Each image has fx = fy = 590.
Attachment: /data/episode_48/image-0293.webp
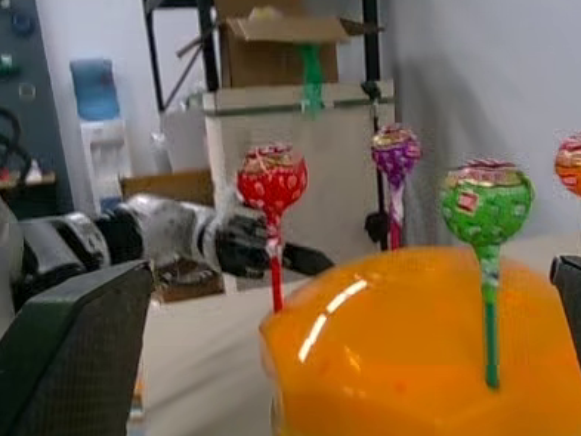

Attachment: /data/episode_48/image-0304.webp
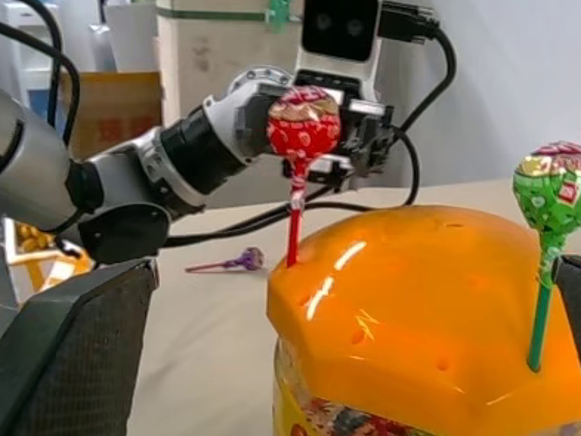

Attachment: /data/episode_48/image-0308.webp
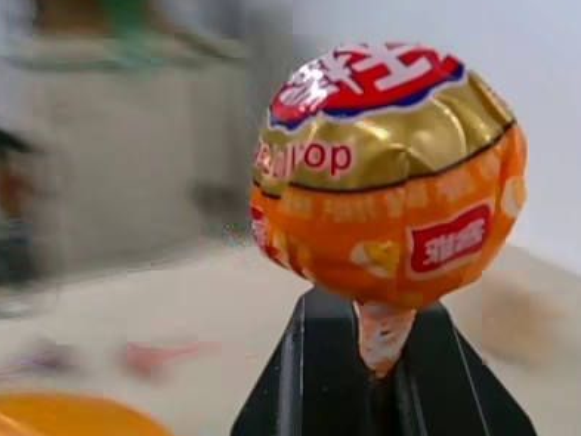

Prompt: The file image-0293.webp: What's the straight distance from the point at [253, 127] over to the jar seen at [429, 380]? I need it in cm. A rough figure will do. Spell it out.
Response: one hundred thirteen centimetres

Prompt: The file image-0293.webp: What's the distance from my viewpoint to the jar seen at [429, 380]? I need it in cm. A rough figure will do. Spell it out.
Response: eighteen centimetres

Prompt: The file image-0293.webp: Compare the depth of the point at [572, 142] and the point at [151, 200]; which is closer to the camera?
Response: the point at [572, 142]

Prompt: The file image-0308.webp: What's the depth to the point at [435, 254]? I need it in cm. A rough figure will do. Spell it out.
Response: six centimetres

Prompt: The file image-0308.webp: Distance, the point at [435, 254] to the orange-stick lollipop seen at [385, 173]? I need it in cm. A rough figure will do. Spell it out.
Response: one centimetre

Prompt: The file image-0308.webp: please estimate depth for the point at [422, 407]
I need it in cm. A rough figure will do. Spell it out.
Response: six centimetres

